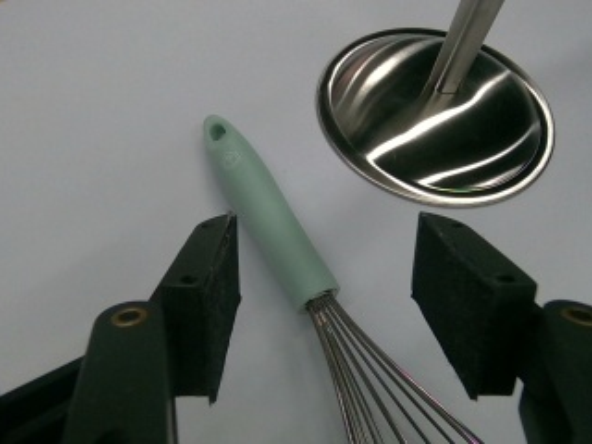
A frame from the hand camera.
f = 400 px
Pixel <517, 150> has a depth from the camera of 24 cm.
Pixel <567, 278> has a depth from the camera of 21 cm.
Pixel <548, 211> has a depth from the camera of 23 cm.
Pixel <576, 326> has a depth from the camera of 7 cm.
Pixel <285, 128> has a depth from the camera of 25 cm.
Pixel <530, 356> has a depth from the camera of 7 cm.
